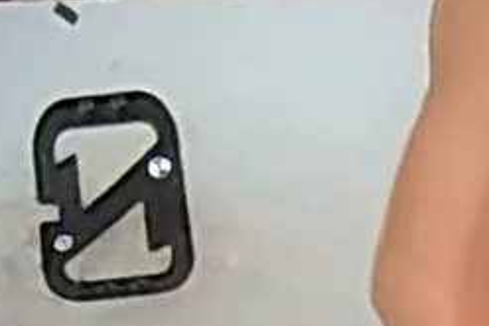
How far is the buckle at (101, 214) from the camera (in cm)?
24.1
